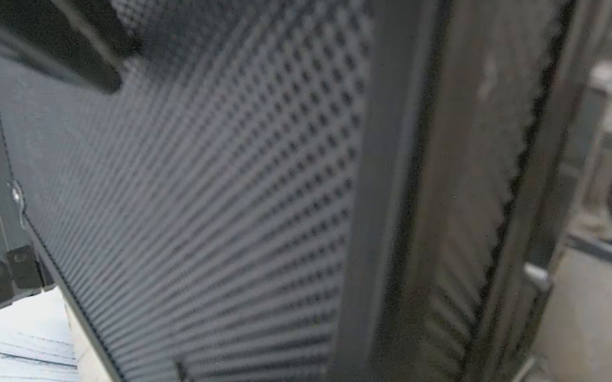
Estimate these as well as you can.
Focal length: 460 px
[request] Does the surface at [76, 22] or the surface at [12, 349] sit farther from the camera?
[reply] The surface at [12, 349] is the more distant one.
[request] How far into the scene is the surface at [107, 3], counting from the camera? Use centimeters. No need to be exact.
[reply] About 7 centimeters.
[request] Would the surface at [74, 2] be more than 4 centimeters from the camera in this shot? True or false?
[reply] true
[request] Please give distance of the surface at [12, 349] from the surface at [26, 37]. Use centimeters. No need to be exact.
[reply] Approximately 65 centimeters.
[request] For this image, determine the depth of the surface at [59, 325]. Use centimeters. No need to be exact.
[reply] I'd say 63 centimeters.
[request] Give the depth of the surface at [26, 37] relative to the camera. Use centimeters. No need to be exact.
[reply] 6 centimeters or so.
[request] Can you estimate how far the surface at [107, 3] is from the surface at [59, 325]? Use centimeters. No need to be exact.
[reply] Approximately 64 centimeters.
